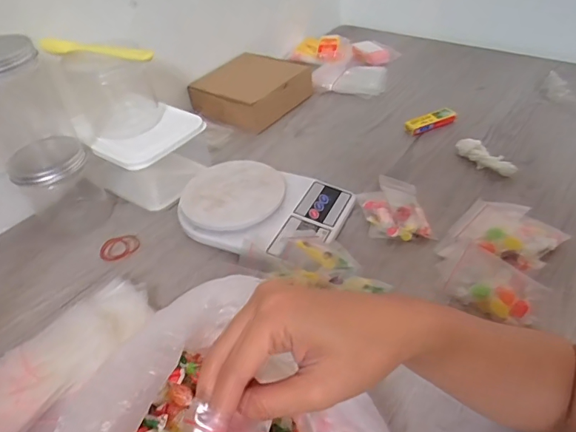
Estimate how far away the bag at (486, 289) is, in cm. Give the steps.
Edge pixels: (439, 262), (539, 318)
Physical span across the view ~ 11.6 cm
Apparent span = sqrt((539 - 439)**2 + (318 - 262)**2) = 115 px
Focal length ~ 440 px
Depth = focal length * physical span / apparent span = 440 * 11.6 / 115 = 44.4 cm
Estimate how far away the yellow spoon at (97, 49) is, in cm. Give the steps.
Edge pixels: (39, 44), (152, 58)
Physical span across the view ~ 13.6 cm
Apparent span = sqrt((152 - 39)**2 + (58 - 44)**2) = 114 px
Depth = focal length * physical span / apparent span = 440 * 13.6 / 114 = 52.5 cm
